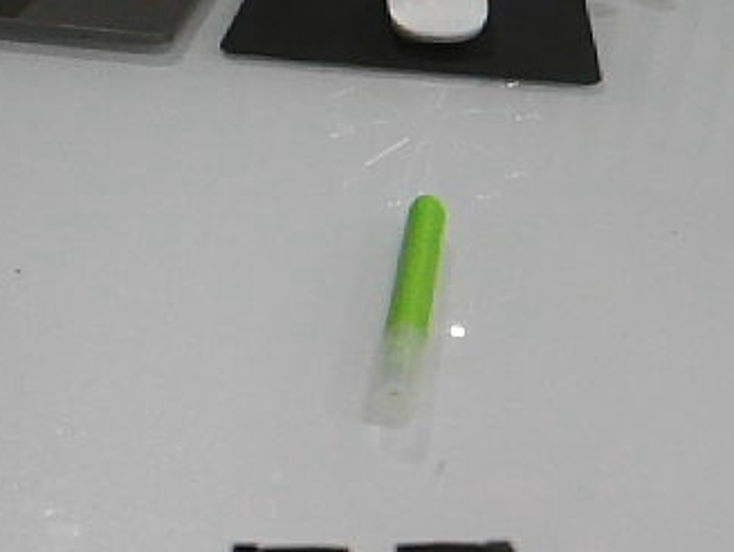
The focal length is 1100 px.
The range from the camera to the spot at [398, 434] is 14.0 in.
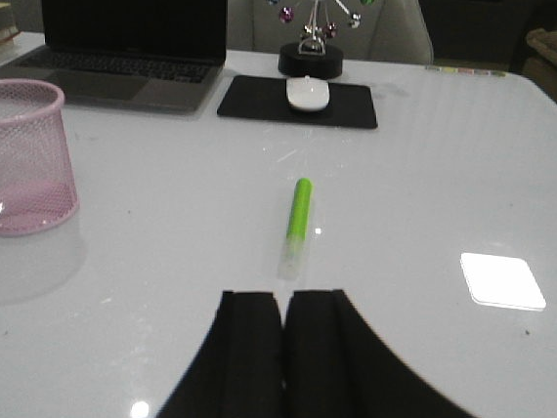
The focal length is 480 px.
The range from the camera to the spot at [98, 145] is 20.9 in.
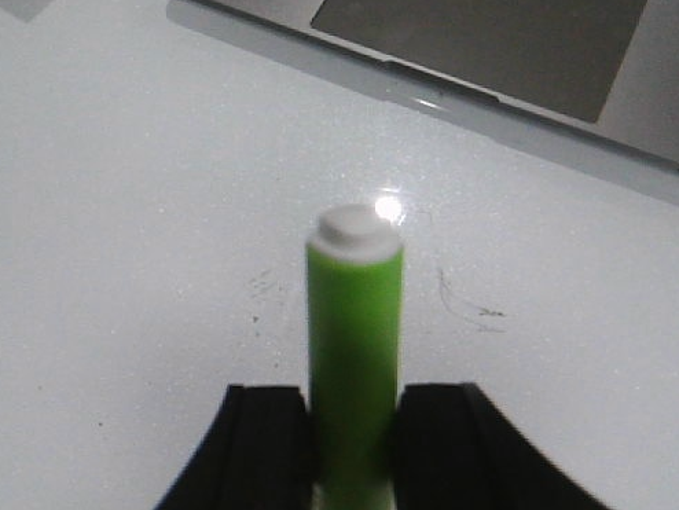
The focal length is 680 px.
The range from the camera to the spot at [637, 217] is 11.0 in.
